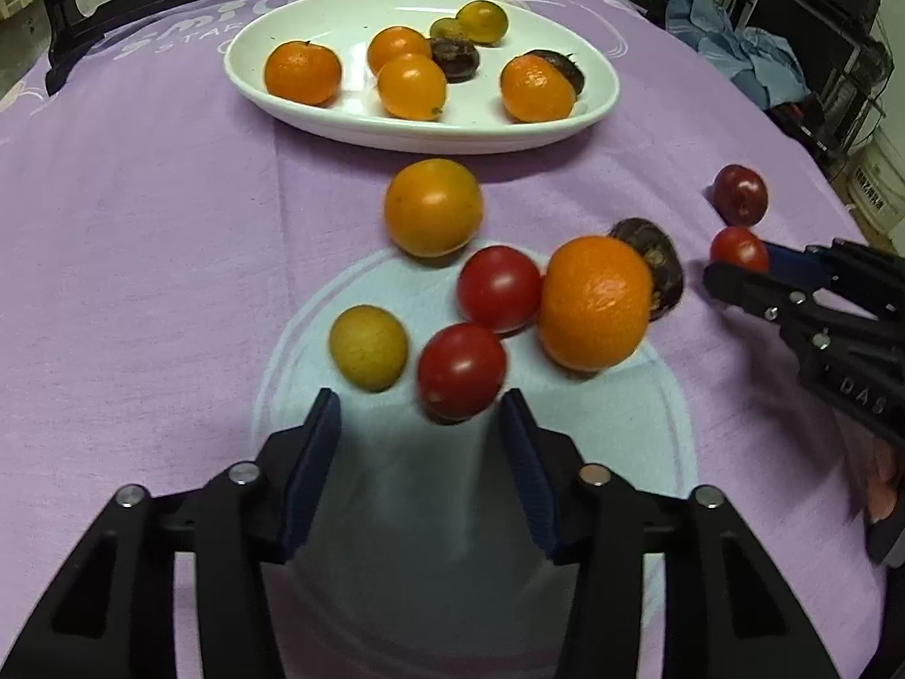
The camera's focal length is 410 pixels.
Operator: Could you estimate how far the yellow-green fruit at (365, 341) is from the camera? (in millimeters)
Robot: 118
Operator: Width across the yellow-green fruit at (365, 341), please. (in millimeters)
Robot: 25
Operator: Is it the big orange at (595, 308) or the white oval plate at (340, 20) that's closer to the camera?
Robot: big orange
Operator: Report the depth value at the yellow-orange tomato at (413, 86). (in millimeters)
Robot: 180
